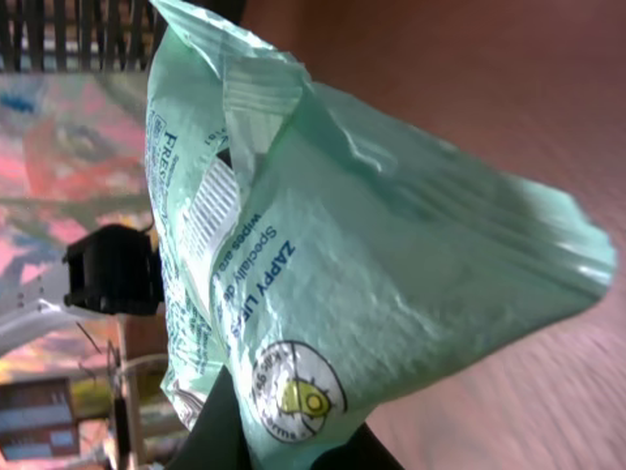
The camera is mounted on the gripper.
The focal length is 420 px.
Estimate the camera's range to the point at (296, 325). 6.5 cm.
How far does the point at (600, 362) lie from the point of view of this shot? Roughly 16.3 cm.
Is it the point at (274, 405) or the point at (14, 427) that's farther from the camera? The point at (14, 427) sits farther back.
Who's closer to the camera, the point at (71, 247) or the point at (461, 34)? The point at (461, 34), it seems.
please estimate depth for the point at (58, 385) About 149.6 cm.
